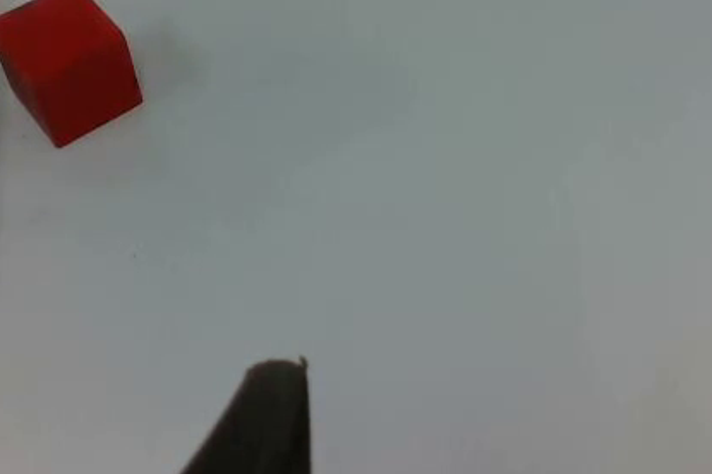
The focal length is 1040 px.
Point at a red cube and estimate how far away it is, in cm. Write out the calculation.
Location: (66, 59)
Opposite edges: (14, 88), (122, 34)
Apparent size = √((122 − 14)² + (88 − 34)²) = 121 px
Physical size ≈ 5.7 cm
Depth = focal length × physical size ÷ apparent size = 1040 × 5.7 ÷ 121 = 49.0 cm
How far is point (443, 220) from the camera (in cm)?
47.7
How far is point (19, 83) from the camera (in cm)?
49.9
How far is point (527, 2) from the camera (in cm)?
56.6
